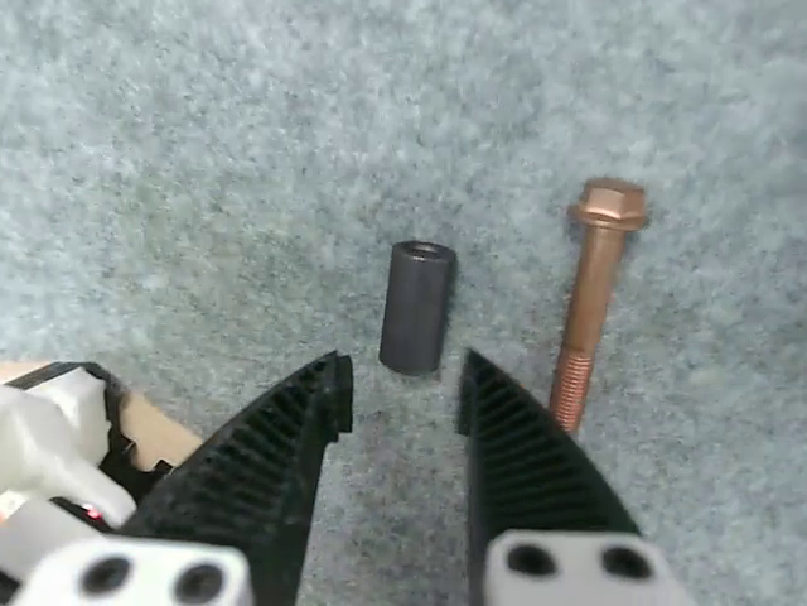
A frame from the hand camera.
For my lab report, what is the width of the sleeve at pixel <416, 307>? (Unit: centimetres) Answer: 2 cm.
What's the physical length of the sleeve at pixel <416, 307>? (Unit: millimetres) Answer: 38 mm.
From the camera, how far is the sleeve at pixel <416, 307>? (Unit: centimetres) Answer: 15 cm.
